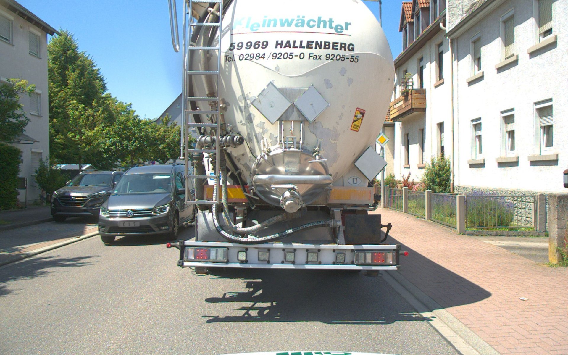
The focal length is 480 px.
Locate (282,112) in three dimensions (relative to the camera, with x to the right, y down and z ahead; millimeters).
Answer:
(-64, -620, 5007)

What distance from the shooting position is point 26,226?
1428 centimetres

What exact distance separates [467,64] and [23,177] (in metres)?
19.7

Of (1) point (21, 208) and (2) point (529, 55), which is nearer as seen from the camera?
(2) point (529, 55)

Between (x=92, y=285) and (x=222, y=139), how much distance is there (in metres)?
3.37

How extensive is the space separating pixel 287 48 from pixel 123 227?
7631mm

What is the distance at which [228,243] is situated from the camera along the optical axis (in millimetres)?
4973

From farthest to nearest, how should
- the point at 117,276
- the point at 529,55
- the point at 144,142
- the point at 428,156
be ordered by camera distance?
the point at 144,142
the point at 428,156
the point at 529,55
the point at 117,276

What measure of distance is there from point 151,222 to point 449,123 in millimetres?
13856

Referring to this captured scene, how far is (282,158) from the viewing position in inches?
198

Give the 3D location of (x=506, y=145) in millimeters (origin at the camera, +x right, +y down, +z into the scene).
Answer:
(7155, -891, 15671)

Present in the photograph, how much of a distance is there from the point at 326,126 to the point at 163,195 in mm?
7454

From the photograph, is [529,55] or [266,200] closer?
[266,200]

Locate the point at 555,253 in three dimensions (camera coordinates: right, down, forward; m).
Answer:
(4.27, 1.20, 7.66)

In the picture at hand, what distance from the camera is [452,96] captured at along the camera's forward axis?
19751 mm

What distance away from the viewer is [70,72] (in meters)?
41.9

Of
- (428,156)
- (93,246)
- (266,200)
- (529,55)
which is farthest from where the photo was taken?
(428,156)

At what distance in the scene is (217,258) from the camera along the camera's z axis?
492cm

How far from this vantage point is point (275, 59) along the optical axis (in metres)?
5.06

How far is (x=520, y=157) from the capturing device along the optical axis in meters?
14.5

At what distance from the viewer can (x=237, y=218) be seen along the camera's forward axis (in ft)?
17.6

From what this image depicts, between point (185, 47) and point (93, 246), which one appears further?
point (93, 246)

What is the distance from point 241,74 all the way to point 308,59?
73cm
